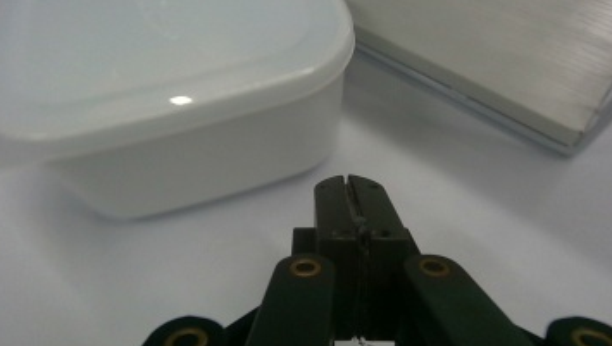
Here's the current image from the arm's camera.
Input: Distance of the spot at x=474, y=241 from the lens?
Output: ~15.3 cm
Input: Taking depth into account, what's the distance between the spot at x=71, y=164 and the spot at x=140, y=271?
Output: ~5.2 cm
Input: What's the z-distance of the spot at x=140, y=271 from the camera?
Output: ~15.3 cm
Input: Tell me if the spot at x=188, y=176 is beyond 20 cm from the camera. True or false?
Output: false
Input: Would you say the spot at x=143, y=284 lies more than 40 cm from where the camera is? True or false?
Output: false
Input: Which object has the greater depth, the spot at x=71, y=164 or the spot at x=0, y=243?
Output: the spot at x=0, y=243
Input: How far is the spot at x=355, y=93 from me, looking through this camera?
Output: ~20.2 cm
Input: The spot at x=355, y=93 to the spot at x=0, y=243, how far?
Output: ~17.8 cm
